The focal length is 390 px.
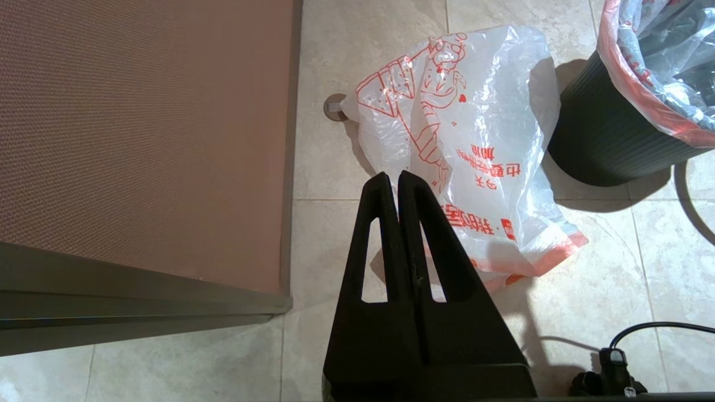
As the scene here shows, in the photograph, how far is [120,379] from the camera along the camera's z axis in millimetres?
611

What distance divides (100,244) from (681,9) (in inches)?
29.60

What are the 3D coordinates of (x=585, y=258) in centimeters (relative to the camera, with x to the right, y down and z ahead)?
(39.4, 9.9, 67.1)

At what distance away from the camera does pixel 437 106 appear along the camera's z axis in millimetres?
616

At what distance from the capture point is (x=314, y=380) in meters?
0.618

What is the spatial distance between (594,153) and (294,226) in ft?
1.666

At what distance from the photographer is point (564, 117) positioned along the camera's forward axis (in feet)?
2.140

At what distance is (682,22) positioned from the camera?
564 millimetres

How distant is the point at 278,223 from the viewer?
593mm

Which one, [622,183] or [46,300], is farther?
[622,183]

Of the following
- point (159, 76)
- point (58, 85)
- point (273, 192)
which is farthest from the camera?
point (273, 192)

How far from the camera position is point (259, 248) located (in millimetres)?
494

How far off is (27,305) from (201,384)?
0.524m

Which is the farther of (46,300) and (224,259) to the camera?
(224,259)

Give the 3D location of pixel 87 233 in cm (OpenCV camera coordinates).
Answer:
(-14.0, 1.7, 20.1)

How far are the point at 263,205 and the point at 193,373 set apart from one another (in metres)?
0.315

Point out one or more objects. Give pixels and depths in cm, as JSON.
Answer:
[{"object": "printed bag", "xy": [472, 144], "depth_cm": 62.7}, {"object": "black bin", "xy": [604, 144], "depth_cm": 58.6}]

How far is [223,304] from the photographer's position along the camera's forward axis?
34.0 centimetres
